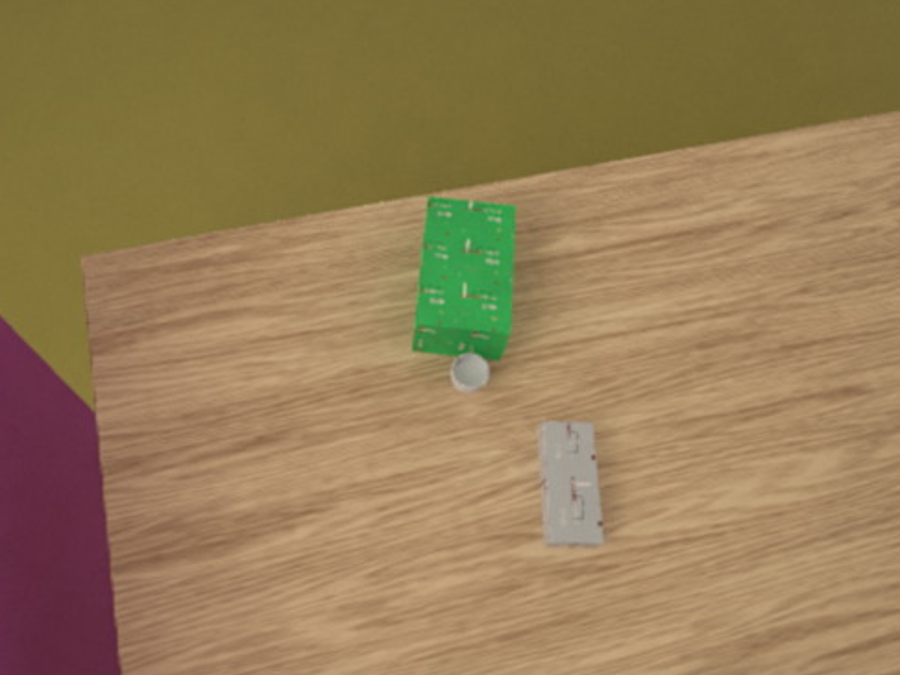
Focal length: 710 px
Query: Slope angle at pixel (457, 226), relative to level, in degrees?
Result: About 0°
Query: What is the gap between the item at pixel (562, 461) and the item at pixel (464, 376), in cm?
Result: About 7.0 centimeters
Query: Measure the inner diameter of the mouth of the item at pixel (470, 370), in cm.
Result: About 3.7 centimeters
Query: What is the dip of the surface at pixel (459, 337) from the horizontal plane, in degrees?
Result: About 89°
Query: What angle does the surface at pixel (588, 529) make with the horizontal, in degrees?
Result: About 0°
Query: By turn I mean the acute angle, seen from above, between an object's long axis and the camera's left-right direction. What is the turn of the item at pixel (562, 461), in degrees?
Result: About 89°
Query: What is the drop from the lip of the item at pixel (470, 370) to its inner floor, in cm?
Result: About 1.6 centimeters
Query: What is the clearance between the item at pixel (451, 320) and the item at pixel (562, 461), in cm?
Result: About 8.4 centimeters
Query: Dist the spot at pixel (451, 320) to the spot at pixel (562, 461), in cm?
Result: About 17.6 centimeters
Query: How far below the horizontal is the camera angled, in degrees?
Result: About 62°
